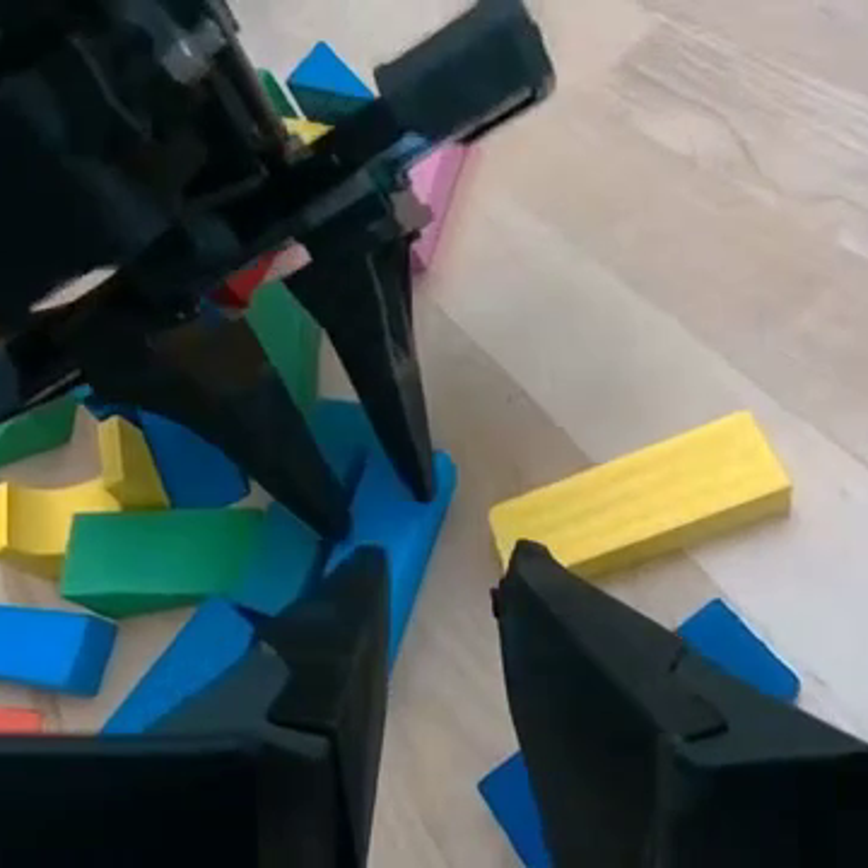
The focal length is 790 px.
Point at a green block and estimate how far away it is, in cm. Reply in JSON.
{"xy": [150, 562], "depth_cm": 25.7}
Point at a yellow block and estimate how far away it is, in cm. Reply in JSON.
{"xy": [702, 483], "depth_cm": 19.2}
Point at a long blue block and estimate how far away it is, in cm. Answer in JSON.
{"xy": [714, 630], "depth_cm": 17.5}
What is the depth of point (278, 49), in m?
0.408
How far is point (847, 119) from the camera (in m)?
0.239
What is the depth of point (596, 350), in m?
0.239
